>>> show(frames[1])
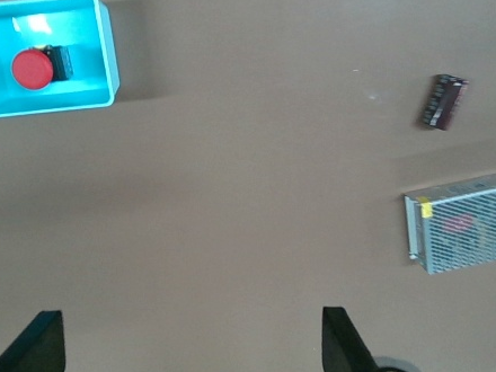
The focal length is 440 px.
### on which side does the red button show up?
Left.

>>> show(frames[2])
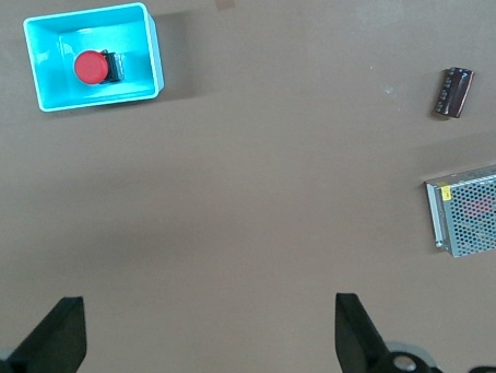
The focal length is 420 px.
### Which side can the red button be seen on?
Left.

